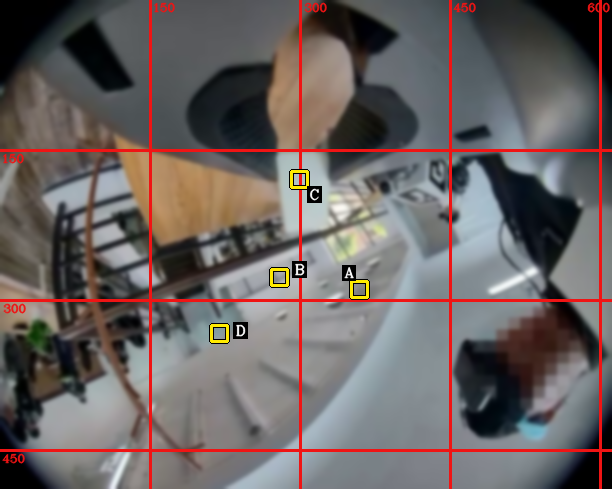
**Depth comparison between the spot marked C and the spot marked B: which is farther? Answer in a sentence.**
Of the two, the spot marked C and the spot marked B, the farther is the spot marked B.

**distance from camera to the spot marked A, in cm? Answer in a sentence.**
The distance from the camera to the spot marked A is 537 cm.

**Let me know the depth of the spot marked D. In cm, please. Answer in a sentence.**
Along the camera's viewing axis, the spot marked D is 449 cm out.

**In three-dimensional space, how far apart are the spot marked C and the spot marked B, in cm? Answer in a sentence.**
The spot marked C and the spot marked B are 644 cm apart.

